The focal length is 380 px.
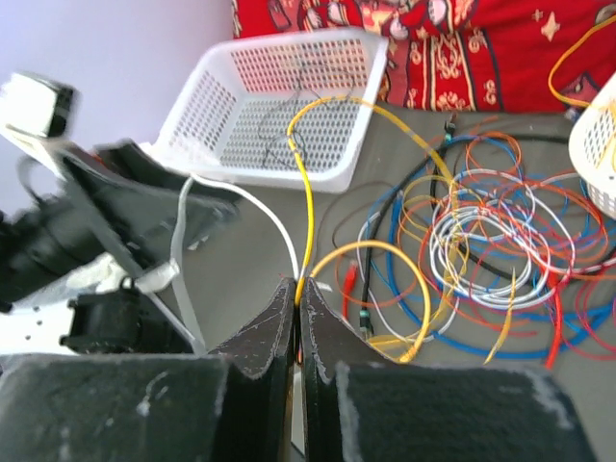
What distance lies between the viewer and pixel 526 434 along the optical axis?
0.099 ft

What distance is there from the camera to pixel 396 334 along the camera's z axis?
0.453m

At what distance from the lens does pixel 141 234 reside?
0.863 feet

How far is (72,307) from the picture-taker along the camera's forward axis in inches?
18.03

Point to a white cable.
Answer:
(260, 207)

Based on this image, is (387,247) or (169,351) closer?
(387,247)

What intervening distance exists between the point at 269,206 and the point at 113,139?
33.3cm

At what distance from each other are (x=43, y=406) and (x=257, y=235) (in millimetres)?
568

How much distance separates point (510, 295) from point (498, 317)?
0.028 metres

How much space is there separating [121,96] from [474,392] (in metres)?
0.766

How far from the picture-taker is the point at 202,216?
269 millimetres

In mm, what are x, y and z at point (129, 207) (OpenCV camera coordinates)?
(-122, -18, 258)

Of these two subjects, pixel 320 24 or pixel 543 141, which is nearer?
pixel 543 141

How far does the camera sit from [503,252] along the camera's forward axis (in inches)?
17.47

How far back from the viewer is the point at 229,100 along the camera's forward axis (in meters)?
0.720

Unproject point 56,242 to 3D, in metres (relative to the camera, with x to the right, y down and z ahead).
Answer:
(-0.191, 0.006, 0.283)

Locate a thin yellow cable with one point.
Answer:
(310, 207)

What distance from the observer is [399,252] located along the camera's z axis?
481 mm
